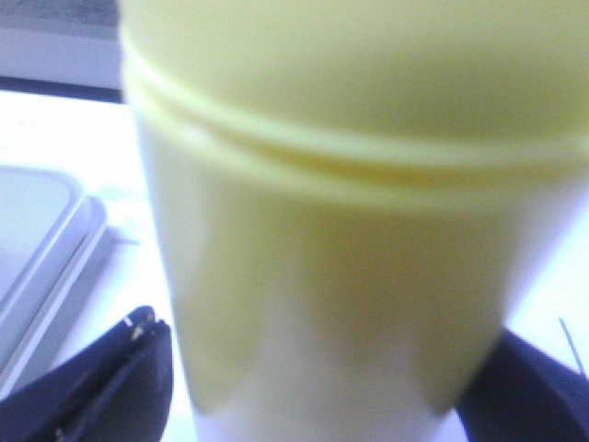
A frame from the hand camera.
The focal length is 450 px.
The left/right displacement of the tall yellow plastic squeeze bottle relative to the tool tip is 0.017 meters right.
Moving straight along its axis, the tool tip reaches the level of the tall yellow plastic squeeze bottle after 0.021 meters.
